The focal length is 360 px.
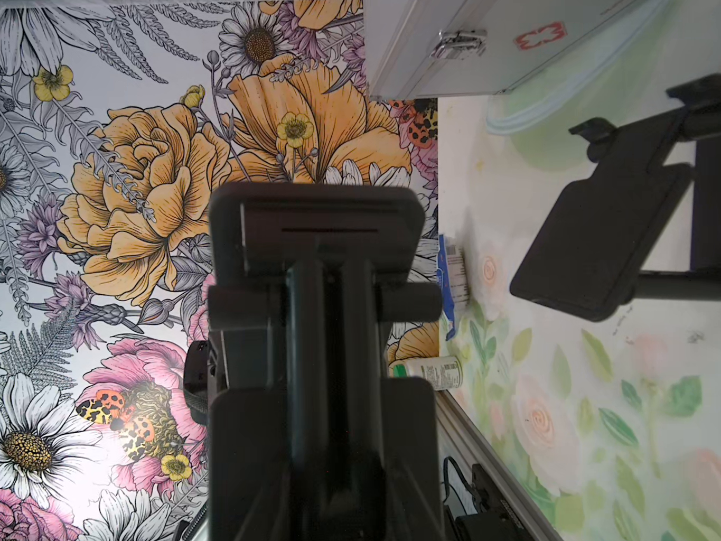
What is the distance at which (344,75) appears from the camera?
630mm

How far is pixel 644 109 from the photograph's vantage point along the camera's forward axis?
258 millimetres

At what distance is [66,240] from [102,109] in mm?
232

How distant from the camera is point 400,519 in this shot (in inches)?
2.72

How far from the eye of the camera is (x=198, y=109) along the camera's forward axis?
0.608 metres

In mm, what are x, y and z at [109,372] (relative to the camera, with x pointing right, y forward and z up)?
(-505, 679, -191)

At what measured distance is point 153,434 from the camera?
0.714m

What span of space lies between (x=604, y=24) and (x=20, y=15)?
82.0cm

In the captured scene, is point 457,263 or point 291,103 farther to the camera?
point 291,103

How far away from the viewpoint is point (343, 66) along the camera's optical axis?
2.058 ft

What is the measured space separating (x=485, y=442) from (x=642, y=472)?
25.8 centimetres

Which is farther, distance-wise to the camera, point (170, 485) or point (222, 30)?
point (170, 485)

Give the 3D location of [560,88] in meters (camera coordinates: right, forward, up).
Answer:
(0.178, 0.331, 0.152)

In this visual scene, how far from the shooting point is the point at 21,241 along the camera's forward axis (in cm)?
61.1

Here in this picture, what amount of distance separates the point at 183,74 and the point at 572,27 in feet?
1.921

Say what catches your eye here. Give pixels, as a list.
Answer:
- small can (425, 372)

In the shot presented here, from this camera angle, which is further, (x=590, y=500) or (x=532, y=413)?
(x=532, y=413)

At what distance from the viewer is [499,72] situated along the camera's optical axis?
34.3 cm
